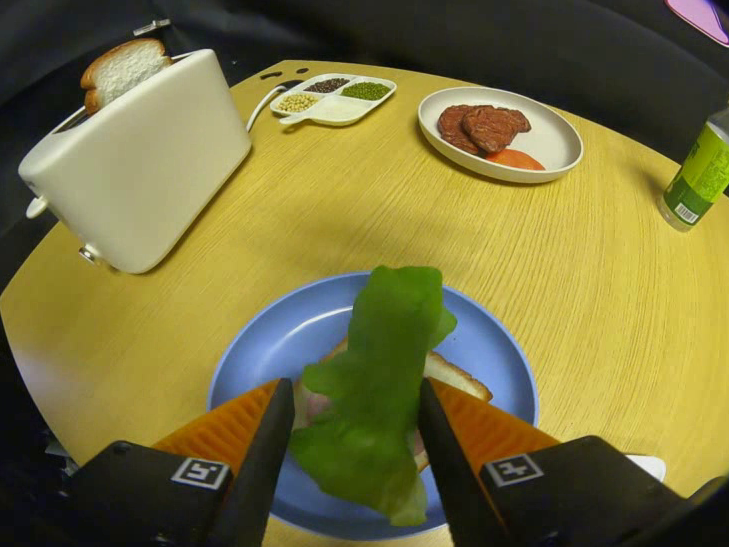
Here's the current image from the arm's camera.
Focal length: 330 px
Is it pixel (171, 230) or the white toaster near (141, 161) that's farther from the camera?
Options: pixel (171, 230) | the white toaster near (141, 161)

pixel (171, 230)

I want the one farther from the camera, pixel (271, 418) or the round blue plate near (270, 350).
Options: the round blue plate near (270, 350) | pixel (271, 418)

the round blue plate near (270, 350)

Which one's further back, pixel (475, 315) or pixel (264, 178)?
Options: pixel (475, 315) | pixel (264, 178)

pixel (264, 178)

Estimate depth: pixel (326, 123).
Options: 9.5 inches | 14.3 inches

14.3 inches

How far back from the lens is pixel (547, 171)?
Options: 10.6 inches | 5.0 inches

10.6 inches

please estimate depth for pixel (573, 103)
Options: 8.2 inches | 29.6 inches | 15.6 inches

15.6 inches

